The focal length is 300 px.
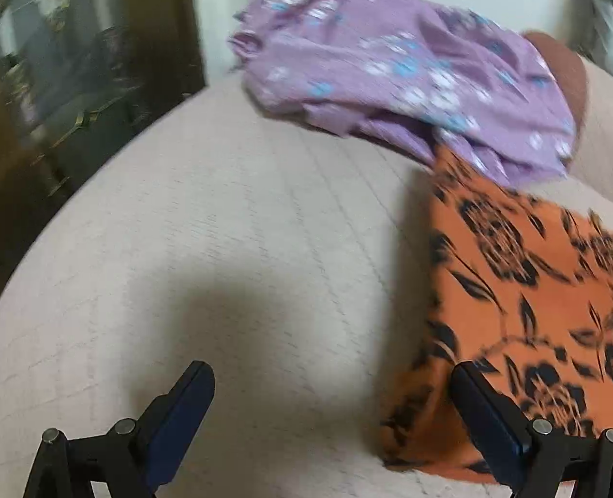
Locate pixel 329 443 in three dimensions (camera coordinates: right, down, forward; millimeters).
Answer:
(10, 95, 123)

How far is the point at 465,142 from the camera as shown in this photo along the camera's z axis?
252 mm

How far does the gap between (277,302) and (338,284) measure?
40 mm

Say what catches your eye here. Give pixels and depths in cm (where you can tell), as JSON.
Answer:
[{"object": "beige quilted cushion", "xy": [233, 263], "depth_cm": 19.9}, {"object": "crumpled purple floral garment", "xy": [403, 78], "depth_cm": 24.2}, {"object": "dark wooden glass-front cabinet", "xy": [40, 93]}]

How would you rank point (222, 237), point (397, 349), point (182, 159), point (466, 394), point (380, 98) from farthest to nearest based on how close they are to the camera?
point (182, 159) → point (380, 98) → point (222, 237) → point (397, 349) → point (466, 394)

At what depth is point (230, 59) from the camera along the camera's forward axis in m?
0.78

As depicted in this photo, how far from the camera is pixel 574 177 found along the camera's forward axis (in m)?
0.32

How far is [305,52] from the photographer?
29.1 cm

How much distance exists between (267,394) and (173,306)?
3.32 inches

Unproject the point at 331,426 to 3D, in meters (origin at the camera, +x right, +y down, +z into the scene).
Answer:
(0.011, 0.088, 0.129)

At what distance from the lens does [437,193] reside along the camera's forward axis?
0.586ft

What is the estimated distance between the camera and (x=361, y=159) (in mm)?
279

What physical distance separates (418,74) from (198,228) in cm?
24.7

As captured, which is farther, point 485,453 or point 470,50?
point 470,50

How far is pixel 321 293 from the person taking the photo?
7.16 inches

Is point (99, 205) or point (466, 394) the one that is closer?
point (466, 394)

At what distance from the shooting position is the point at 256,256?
0.663 feet

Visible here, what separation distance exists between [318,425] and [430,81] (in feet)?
0.98
